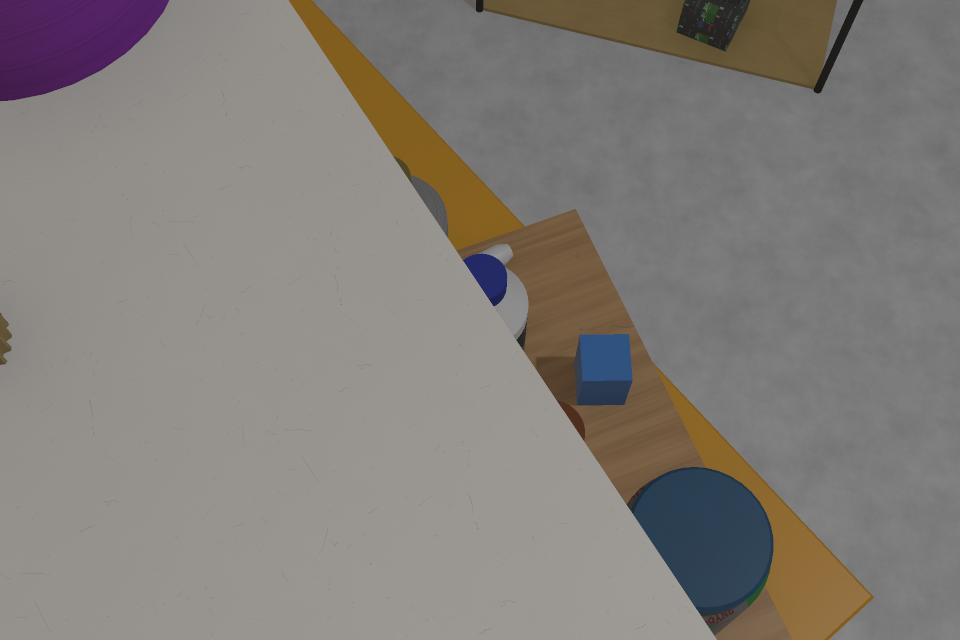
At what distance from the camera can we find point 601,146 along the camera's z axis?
1867 millimetres

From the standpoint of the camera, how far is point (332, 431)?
30.7 centimetres

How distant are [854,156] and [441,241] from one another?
1672mm

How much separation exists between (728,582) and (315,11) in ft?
1.79

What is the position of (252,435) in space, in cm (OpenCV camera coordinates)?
(-6.2, 3.2, 30.7)

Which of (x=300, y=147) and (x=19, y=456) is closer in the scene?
(x=19, y=456)

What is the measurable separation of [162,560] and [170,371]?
0.05 metres

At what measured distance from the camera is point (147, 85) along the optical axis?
0.36 metres

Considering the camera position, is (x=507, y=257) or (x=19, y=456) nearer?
(x=19, y=456)

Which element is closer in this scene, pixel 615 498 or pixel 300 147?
pixel 615 498

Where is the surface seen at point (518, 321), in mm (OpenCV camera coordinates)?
(23, 1, 671)

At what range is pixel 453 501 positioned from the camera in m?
0.30

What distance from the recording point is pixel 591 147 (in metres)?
1.87

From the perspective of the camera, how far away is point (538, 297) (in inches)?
30.38

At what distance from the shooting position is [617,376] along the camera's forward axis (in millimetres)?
700

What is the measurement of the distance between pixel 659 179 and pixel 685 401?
1146mm

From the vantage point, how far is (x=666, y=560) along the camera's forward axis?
1.917ft
